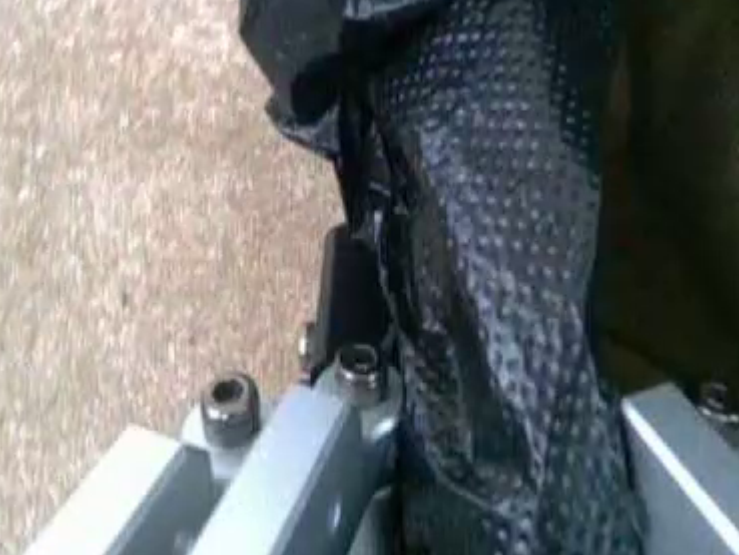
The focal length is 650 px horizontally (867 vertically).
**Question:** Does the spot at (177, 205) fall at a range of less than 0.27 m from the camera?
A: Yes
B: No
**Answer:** B

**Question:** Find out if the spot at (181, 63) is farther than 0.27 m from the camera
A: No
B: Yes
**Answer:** B

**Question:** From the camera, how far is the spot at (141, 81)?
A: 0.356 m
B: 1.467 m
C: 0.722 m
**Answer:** A

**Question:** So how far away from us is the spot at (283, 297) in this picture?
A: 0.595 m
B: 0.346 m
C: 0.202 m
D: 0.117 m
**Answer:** B

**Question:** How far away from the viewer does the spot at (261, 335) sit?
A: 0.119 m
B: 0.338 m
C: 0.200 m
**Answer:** B

